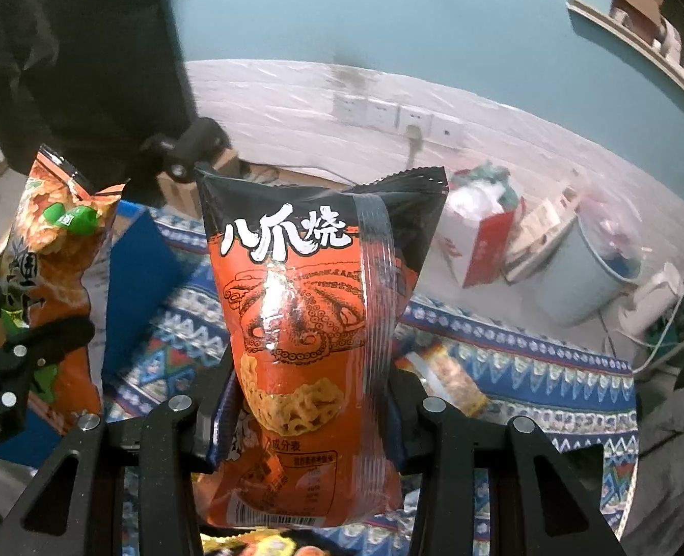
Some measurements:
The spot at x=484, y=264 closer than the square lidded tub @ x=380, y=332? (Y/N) Square lidded tub not visible.
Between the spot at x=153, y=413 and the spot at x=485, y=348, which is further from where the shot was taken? spot at x=485, y=348
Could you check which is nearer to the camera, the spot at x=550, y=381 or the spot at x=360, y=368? spot at x=360, y=368
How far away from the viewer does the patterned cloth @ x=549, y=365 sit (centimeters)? 29.0
